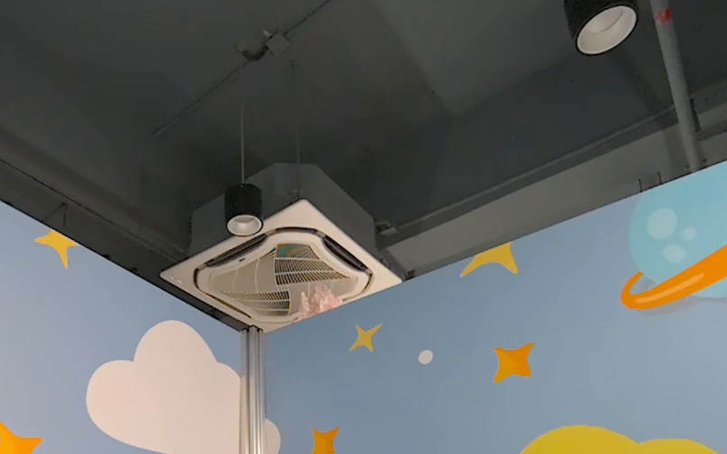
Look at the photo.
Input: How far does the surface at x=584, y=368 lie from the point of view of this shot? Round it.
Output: That's 82cm.
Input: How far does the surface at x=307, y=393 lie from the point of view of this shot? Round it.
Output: 99cm.
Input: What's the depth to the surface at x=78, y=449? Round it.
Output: 67cm.
